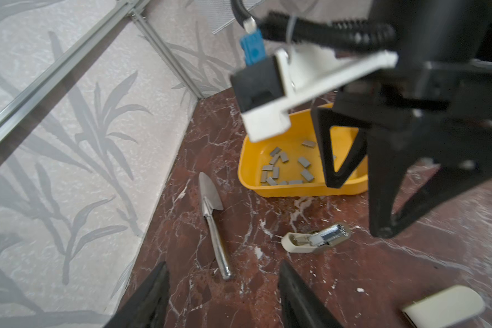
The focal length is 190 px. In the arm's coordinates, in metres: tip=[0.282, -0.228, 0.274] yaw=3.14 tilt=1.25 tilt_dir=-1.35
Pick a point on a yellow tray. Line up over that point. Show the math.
Yellow tray: at (304, 190)
Spot straight below the gripper: (328, 314)
Offset right in the image ≈ 0.026 m (measured in the arm's xy plane; from this camera angle, the point appears left of the landing spot)
Offset up in the image ≈ 0.156 m
Image right, in the arm's axes = (cos(yaw), sin(yaw)) = (cos(3.14), sin(3.14)) = (-1.000, 0.002)
Image up, in the arm's axes = (-sin(yaw), cos(yaw)) = (-0.002, -1.000)
Move = offset right * image right + offset up * image up = 0.026 * (-1.000, 0.002) + 0.156 * (-0.002, -1.000) = (-0.026, -0.156) m
Target = tip + move = (0.282, -0.228) + (-0.026, -0.156) = (0.256, -0.384) m
Length of the move = sqrt((-0.026)^2 + (-0.156)^2) = 0.158 m
Already lined up (within 0.02 m)? 0.158 >= 0.02, so no
